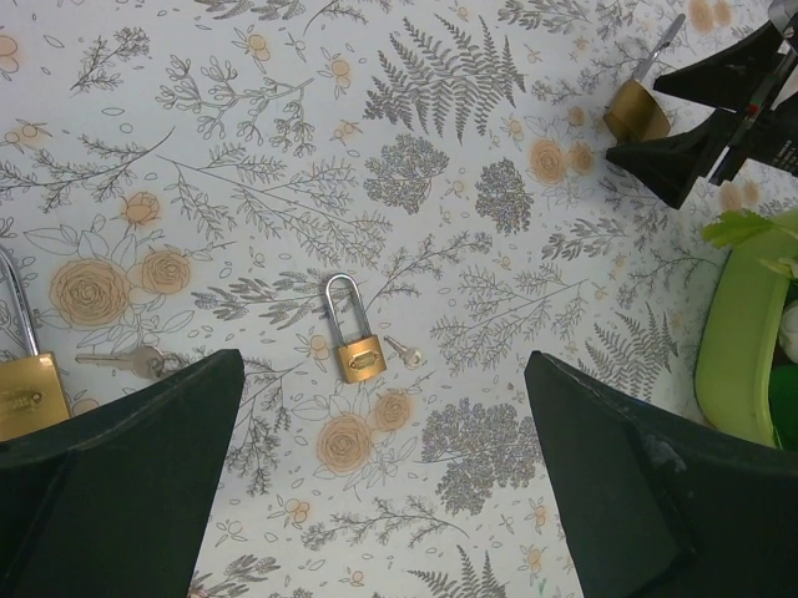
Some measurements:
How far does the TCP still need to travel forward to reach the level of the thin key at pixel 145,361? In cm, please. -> 7
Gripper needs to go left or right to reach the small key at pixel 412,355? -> right
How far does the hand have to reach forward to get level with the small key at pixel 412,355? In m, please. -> 0.12
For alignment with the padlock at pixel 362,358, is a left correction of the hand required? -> yep
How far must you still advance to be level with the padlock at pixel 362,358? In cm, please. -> 10
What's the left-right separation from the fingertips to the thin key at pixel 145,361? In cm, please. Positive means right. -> -14
